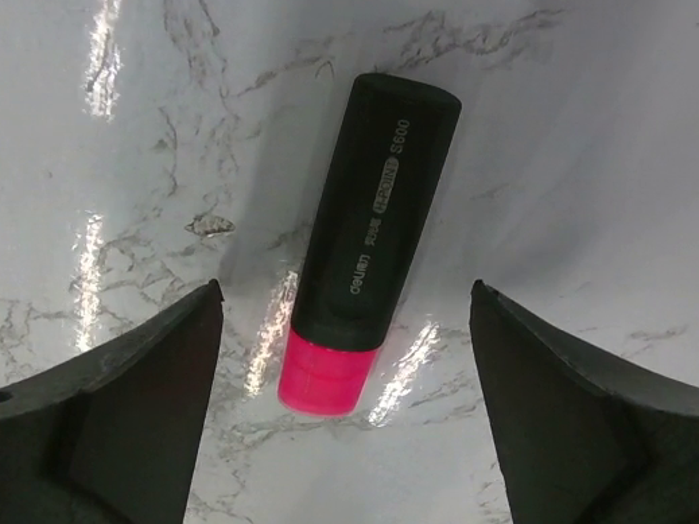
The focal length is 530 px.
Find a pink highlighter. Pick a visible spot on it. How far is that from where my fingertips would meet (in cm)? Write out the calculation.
Where the fingertips would meet: pixel (345, 297), depth ≈ 14.9 cm
Pink highlighter: pixel (397, 128), depth ≈ 11.3 cm
Forward = object depth - fingertip depth = 11.3 - 14.9 = -3.6 cm
Right of the fingertips ≈ 1.2 cm
Down from the fingertips ≈ -4.1 cm
Total distance = √(forward² + right² + down²) = √((-3.6)² + 1.2² + (-4.1)²) = 5.6 cm
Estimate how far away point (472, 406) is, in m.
0.187
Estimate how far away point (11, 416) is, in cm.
6.1
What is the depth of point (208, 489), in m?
0.225
